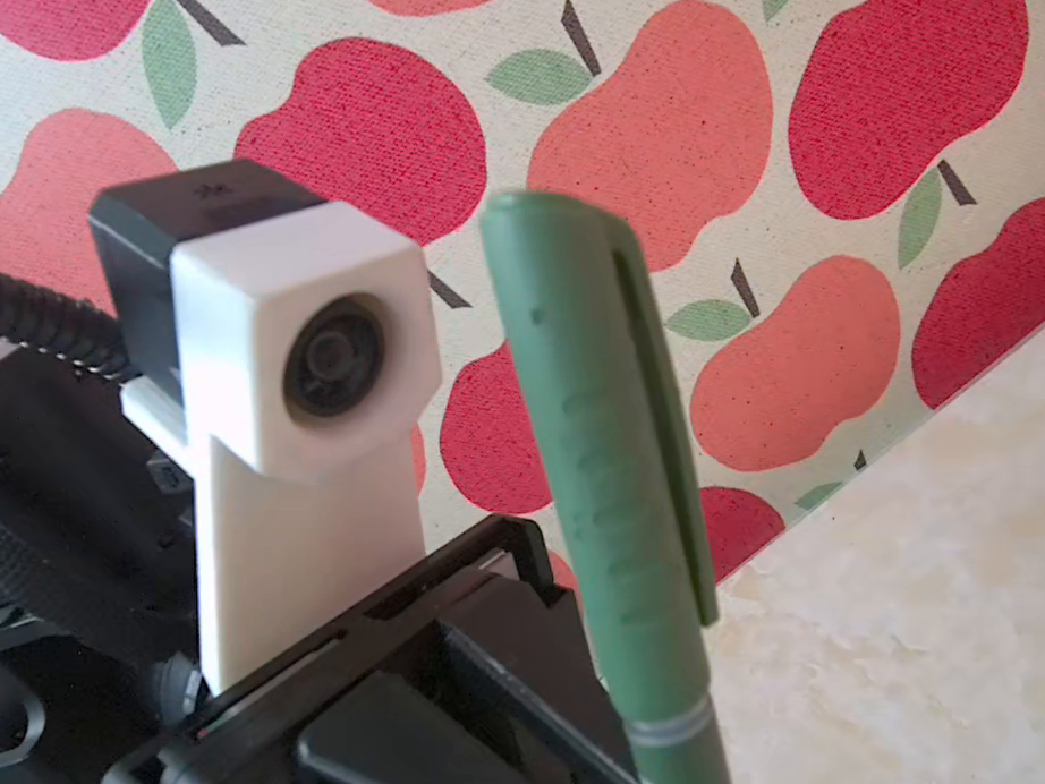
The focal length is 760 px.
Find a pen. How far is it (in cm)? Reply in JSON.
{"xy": [568, 270], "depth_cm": 7.2}
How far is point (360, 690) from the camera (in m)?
0.136
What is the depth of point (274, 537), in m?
0.134
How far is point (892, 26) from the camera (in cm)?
52.7
